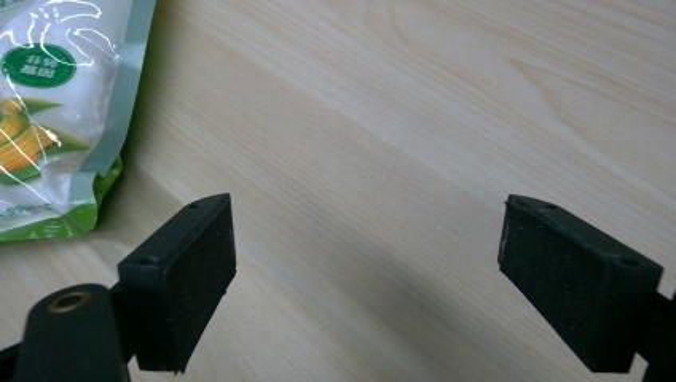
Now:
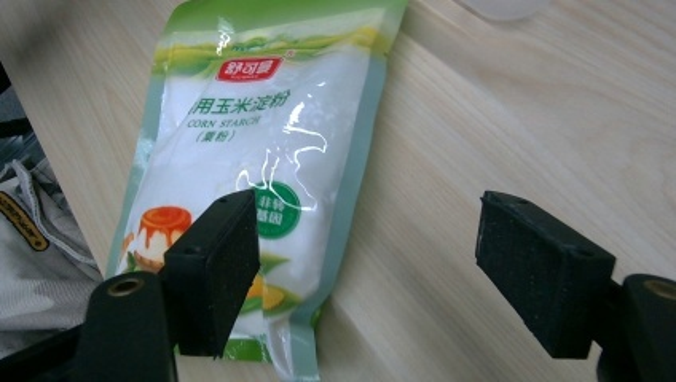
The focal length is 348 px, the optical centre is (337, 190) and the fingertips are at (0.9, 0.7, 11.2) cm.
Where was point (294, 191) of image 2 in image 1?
[67, 51]
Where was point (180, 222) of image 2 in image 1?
out of view
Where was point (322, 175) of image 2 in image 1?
[99, 37]
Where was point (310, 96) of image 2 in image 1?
out of view
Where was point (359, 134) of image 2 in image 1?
[139, 8]
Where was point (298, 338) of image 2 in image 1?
[80, 176]
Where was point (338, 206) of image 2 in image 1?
[121, 67]
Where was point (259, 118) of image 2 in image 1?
out of view
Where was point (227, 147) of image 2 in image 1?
out of view
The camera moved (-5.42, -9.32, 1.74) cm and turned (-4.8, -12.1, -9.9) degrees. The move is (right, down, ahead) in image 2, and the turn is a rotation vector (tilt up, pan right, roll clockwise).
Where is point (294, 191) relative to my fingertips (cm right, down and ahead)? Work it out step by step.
Same point in image 1: (67, 51)
Lens distortion: small
Corrected for the turn = (67, 51) rotated by (4.8, 12.1, 9.9) degrees = (188, 0)
Parallax in y = 0 - 191 = -191 px
Pixels from centre = 0 - 190 = -190 px
Depth = (focal length * move down - pixels from centre * move ahead) / parallax = (348 * (-9.32) - (-190) * 1.74) / (-191) = (-3243.36 - (-330.6)) / (-191) = -2912.76 / (-191) = 15.3 cm
Right of the camera = (x - centre x) * depth / focal length = (294 - 337) * 15.3 / 348 = -1.9 cm
Down from the camera = (y - centre y) * depth / focal length = (191 - 190) * 15.3 / 348 = 0.0 cm
From the fingertips = (right, down, depth) - fingertips = (-1.9, 0.0, 15.3) - (0.9, 0.7, 11.2) = (-2.8, -0.7, 4.1) cm
Between the fingers? no
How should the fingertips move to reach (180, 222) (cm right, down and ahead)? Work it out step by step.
Same point in image 1: out of view, so can't triangulate
Depth ~ 15.7 cm
Right of the camera = (x - centre x) * depth / focal length = (180 - 337) * 15.7 / 348 = -7.1 cm
Down from the camera = (y - centre y) * depth / focal length = (222 - 190) * 15.7 / 348 = 1.4 cm
From the fingertips = (right, down, depth) - fingertips = (-7.1, 1.4, 15.7) - (0.9, 0.7, 11.2) = (-8.0, 0.7, 4.5) cm
Between the fingers? no
